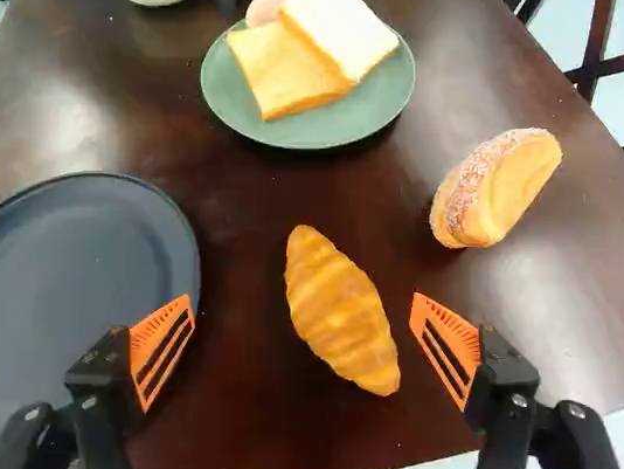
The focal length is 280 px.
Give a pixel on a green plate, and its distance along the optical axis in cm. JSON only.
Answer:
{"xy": [367, 111], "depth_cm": 32.3}

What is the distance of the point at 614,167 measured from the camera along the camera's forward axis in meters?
0.300

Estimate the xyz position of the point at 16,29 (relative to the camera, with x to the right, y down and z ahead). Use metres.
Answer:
(-0.457, -0.318, 0.405)

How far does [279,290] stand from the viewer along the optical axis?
0.242 meters

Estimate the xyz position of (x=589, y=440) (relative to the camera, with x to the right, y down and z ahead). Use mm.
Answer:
(93, 69, 90)

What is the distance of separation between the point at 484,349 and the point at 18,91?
0.564 metres

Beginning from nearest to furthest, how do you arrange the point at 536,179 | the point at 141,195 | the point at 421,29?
the point at 536,179 → the point at 141,195 → the point at 421,29

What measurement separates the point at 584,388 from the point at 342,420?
18.9 cm

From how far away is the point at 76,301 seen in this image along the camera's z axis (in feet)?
0.756

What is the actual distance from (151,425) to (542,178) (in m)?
0.367

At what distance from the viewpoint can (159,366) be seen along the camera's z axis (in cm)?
13.4

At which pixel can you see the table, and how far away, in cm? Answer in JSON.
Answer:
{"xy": [234, 422], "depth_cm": 19.8}

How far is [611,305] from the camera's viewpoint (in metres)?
0.239

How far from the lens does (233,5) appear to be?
1.384 ft

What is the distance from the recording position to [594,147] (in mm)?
311

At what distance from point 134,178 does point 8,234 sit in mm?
133

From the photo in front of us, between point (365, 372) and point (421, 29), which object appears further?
point (421, 29)

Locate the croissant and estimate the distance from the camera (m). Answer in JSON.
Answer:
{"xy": [340, 310], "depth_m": 0.191}

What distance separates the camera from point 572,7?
65.35 inches
